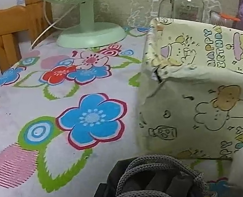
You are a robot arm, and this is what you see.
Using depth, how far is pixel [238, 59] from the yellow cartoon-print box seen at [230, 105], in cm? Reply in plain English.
Straight-line distance, pixel [238, 59] to the yellow cartoon-print box seen at [230, 105]: 15.7 centimeters.
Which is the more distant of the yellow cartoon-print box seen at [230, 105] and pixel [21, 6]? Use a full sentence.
Of the yellow cartoon-print box seen at [230, 105] and pixel [21, 6], the one farther from the camera is pixel [21, 6].
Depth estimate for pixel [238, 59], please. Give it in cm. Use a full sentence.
The camera sees pixel [238, 59] at a depth of 26.2 centimeters.
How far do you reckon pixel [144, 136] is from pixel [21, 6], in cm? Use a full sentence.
From pixel [144, 136] to pixel [21, 6] it is 59.2 centimeters.
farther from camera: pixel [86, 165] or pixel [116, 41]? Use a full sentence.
Of the two, pixel [86, 165] and pixel [116, 41], the farther is pixel [116, 41].
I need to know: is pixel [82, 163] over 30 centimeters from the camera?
No
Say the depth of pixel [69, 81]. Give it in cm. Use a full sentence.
From the viewpoint of this photo, pixel [69, 81] is 32.4 centimeters away.
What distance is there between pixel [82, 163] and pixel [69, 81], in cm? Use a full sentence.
Pixel [82, 163] and pixel [69, 81] sit about 16.7 centimeters from each other.
